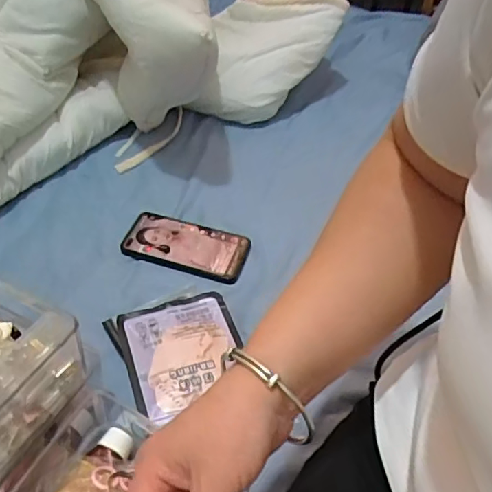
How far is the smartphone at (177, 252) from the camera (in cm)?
65.6
